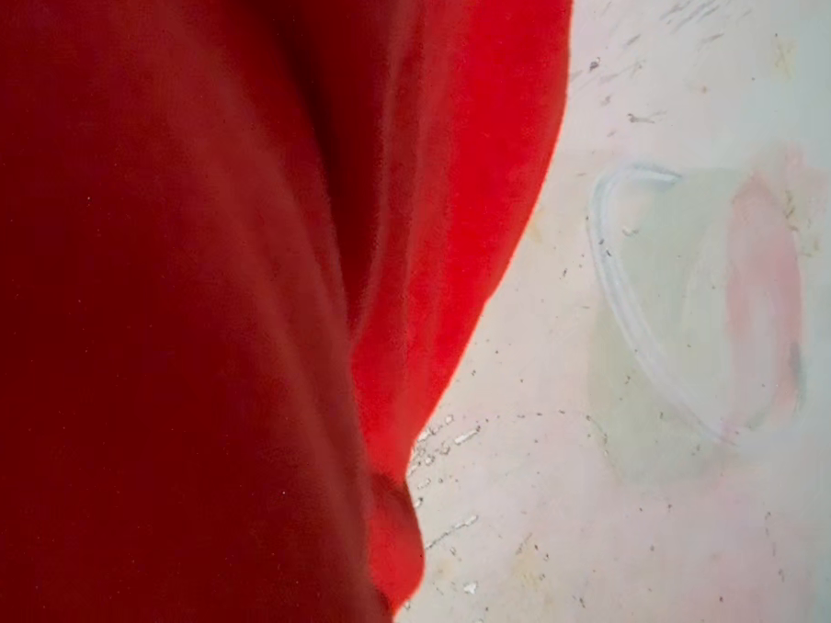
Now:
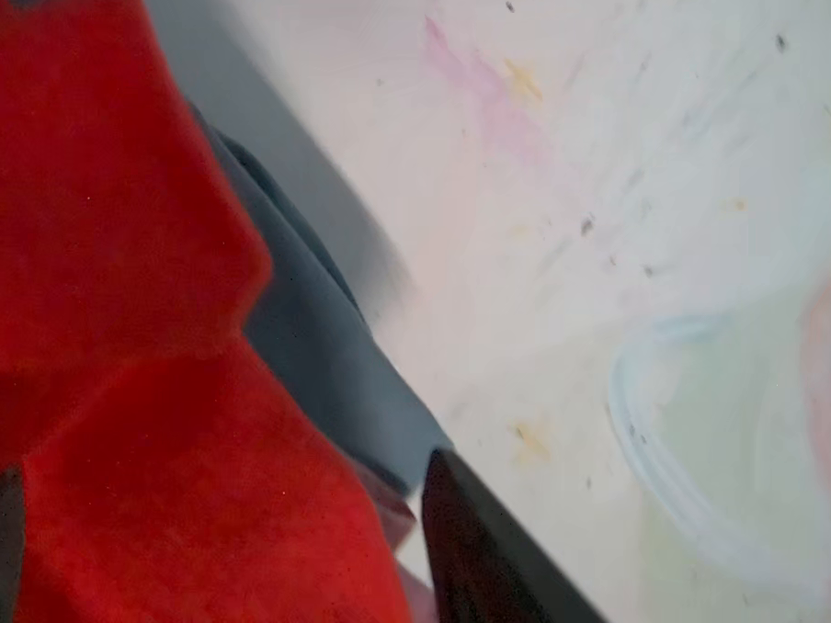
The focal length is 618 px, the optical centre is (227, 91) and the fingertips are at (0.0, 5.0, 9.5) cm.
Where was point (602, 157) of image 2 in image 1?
[613, 14]
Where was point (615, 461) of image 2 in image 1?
[586, 262]
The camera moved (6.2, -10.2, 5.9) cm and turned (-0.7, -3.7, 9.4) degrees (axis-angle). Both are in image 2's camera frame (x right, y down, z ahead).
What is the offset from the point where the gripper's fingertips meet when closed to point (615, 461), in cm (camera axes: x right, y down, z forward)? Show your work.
In image 1: (586, 262)
Lens distortion: small
Without the rotation = (586, 262) rotated by (0.7, 3.7, -9.4) degrees = (664, 194)
Parallax in y = 194 - 461 = -267 px
Pixels from centre = 194 - 91 = 103 px
Depth = (focal length * move down - pixels from centre * move ahead) / parallax = (618 * (-10.2) - 103 * 5.9) / (-267) = (-6303.6 - 607.7) / (-267) = -6911.3 / (-267) = 25.9 cm
Right of the camera ~ 16.3 cm
Down from the camera ~ 14.5 cm
Offset = (right, down, depth) - fingertips = (16.3, 14.5, 25.9) - (0.0, 5.0, 9.5) = (16.3, 9.5, 16.4) cm
If I closed now, would that point be between the fingertips? no
